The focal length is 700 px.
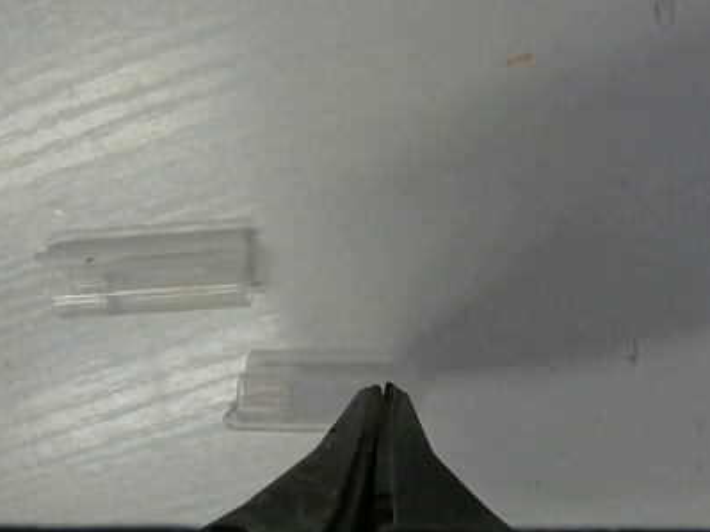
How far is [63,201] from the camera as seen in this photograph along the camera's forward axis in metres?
0.147

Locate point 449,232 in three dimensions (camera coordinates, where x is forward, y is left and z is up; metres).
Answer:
(0.146, -0.020, 0.007)

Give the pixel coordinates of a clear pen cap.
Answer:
(301, 388)

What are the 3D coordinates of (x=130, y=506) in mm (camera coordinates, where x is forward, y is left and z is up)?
(171, 55, -59)

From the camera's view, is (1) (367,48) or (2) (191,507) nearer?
(1) (367,48)

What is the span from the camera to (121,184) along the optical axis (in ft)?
0.479

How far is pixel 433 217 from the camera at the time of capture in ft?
0.477

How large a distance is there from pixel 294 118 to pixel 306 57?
0.012 metres

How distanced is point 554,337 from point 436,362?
0.027m

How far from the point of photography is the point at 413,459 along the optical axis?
10.1 cm

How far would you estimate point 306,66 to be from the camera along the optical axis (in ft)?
0.450

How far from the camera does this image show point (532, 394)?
0.158m

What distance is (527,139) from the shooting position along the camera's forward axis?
0.140 m

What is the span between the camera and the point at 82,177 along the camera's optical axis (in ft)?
0.478

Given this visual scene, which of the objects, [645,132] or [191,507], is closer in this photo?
[645,132]

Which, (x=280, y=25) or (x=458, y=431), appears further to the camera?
(x=458, y=431)

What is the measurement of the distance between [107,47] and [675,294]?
126mm

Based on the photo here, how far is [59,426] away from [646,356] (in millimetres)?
136
